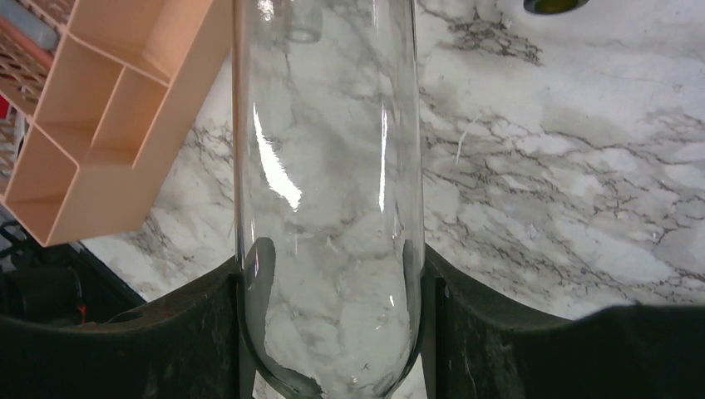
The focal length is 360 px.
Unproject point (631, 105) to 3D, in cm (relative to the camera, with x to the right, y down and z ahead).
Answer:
(18.0, -6.2, 23.2)

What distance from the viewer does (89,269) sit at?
40.2cm

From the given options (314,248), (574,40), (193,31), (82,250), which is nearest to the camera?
(314,248)

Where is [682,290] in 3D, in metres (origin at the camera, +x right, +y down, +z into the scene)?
(0.213, 0.057, 0.231)

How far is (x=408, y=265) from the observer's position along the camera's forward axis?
0.12 metres

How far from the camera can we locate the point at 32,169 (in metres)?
0.31

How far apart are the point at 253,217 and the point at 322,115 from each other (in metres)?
0.04

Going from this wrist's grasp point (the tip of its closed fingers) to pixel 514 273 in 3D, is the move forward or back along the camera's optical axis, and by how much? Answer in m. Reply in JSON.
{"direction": "forward", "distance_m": 0.114}

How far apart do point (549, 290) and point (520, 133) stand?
114 millimetres

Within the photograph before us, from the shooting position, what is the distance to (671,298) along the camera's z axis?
0.23 metres

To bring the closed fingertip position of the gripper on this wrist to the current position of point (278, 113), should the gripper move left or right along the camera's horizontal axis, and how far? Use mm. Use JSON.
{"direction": "left", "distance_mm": 18}

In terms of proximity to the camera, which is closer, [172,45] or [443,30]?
[443,30]

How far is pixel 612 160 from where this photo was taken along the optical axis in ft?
0.78

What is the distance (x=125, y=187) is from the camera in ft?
1.07

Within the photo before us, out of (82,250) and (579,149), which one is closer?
(579,149)

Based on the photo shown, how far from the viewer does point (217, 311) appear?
0.09 m

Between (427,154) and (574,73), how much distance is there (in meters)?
0.11

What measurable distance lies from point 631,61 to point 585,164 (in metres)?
0.07

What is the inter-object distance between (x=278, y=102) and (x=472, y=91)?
0.19 m

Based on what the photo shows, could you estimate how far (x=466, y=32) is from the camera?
0.26 m

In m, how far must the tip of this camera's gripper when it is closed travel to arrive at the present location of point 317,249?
0.04

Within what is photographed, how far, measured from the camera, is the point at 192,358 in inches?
2.83

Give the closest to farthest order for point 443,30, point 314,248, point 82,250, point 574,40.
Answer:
1. point 314,248
2. point 574,40
3. point 443,30
4. point 82,250

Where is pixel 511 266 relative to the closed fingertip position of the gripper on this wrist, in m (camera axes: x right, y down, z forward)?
(0.120, 0.028, 0.114)

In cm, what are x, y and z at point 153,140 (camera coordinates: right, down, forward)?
(-17.8, -5.5, 31.7)

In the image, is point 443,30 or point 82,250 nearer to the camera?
point 443,30

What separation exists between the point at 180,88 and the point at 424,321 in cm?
29.3
